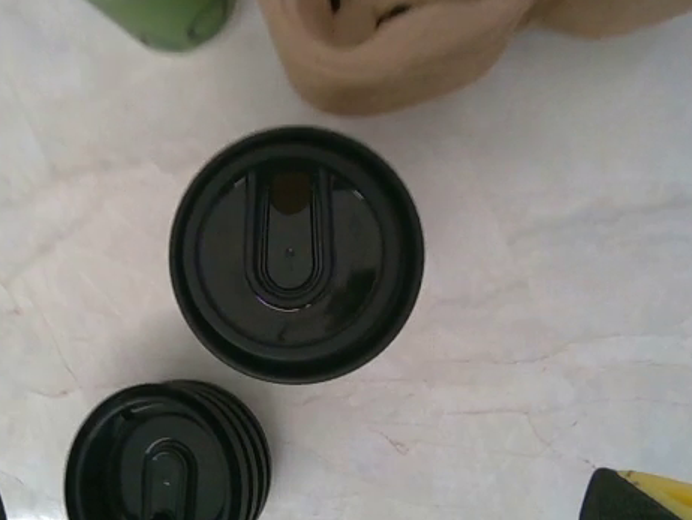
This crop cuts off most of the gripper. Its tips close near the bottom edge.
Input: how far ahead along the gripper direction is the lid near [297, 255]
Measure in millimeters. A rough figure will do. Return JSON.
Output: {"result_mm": 110}
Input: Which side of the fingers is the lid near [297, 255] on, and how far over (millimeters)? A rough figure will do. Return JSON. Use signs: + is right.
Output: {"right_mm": 3}
